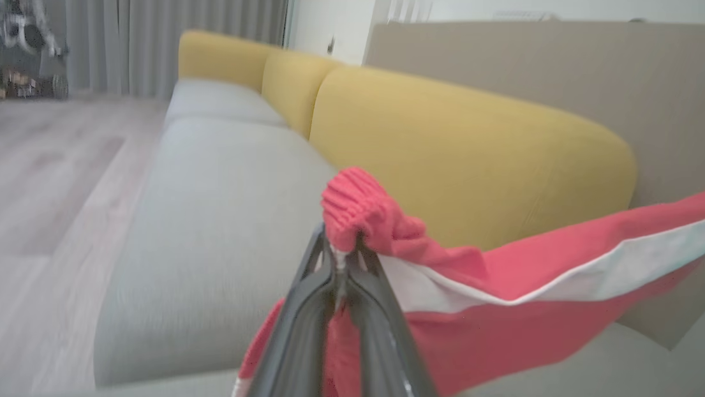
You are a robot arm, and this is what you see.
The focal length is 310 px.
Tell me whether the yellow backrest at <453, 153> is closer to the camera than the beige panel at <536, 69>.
Yes.
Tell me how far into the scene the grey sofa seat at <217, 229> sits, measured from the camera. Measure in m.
About 0.541 m.
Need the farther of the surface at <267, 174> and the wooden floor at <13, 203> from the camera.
The wooden floor at <13, 203>.
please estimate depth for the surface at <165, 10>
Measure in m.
About 2.730 m.
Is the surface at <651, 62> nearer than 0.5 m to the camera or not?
No.
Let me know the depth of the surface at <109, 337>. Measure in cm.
About 38.4 cm.
